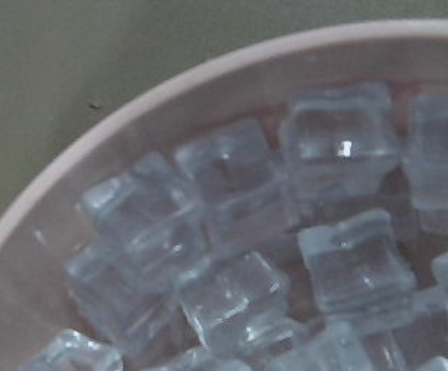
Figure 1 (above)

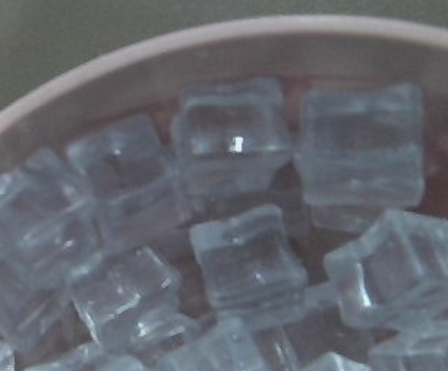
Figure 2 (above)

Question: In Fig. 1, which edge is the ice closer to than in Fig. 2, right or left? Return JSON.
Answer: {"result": "right"}

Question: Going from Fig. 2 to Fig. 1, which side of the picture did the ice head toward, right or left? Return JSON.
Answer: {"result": "right"}

